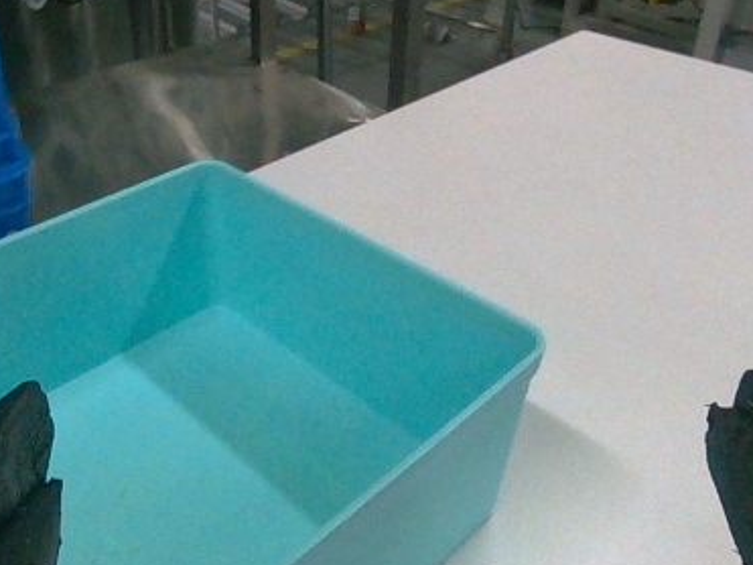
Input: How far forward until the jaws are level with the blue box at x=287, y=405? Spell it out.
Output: Two hundred fifty-eight millimetres
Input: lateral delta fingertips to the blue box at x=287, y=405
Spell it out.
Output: Left by twenty-six millimetres
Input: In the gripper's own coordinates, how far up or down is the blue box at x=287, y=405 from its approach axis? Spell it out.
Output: Down by two hundred fifty-three millimetres
